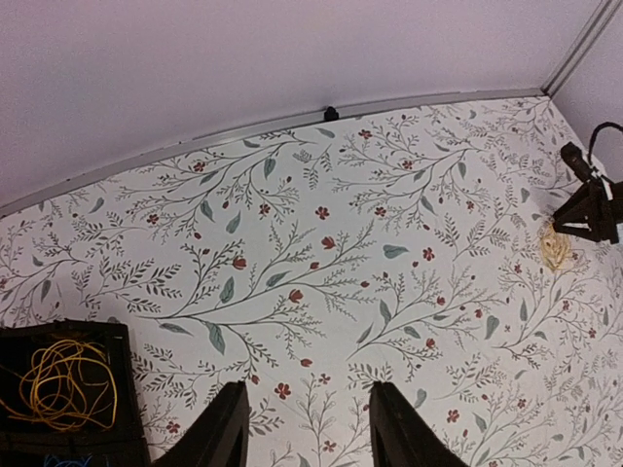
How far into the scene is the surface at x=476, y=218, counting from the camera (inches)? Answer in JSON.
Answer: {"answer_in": 16.6}
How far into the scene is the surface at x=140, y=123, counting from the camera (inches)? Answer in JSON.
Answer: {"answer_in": 15.3}
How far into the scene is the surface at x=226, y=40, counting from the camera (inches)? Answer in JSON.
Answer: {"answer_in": 12.9}
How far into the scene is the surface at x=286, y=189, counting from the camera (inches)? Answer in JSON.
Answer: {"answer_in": 16.4}
